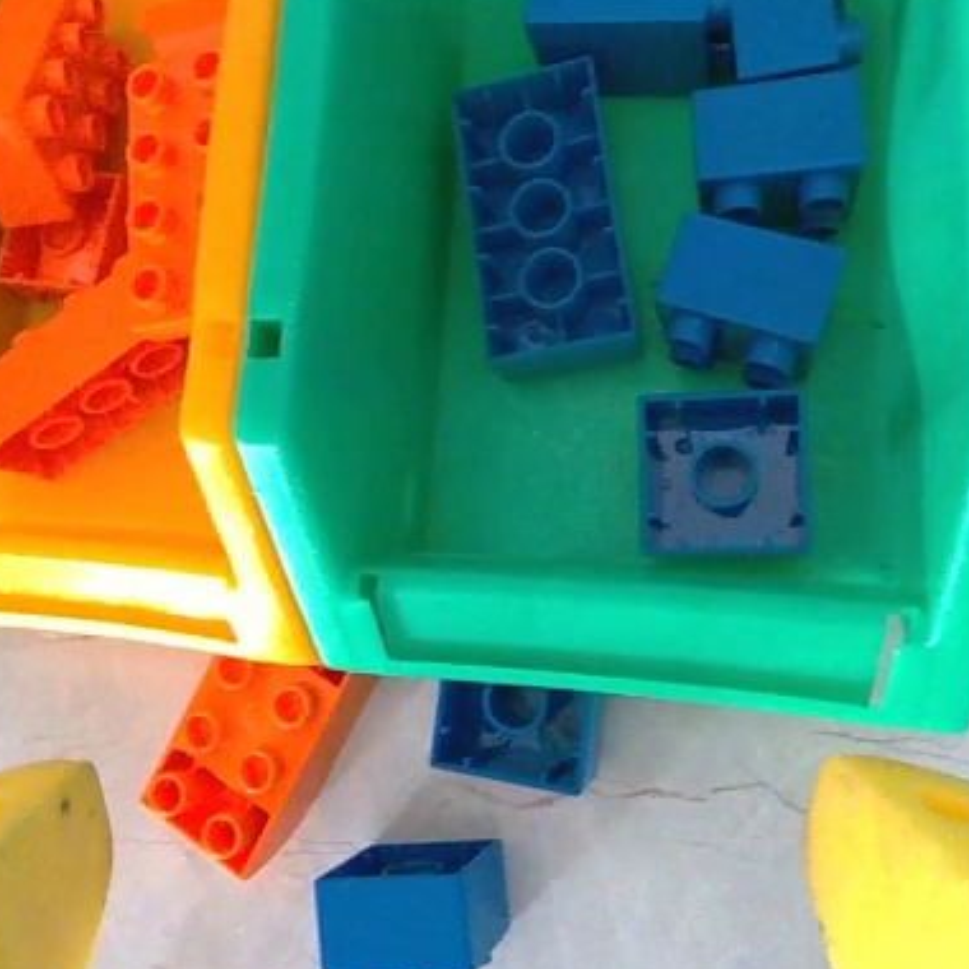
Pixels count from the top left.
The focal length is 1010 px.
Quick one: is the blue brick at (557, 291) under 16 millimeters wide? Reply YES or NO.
NO
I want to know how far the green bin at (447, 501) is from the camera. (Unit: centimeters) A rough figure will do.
Approx. 23 centimeters
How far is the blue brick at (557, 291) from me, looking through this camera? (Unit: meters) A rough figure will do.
Approx. 0.22 meters
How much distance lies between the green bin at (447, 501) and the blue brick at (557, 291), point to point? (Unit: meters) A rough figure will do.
Approx. 0.05 meters
